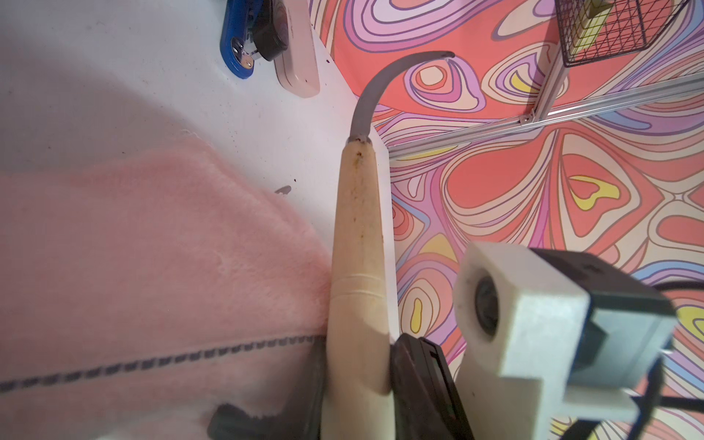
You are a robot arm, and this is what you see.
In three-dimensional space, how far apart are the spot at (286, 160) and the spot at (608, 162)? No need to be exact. 32 inches
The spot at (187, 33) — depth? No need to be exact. 8 inches
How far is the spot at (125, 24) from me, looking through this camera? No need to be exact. 7 inches
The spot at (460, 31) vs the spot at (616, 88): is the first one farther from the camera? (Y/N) N
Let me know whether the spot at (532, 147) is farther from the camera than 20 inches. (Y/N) Y
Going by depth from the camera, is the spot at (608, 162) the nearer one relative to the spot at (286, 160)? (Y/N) N
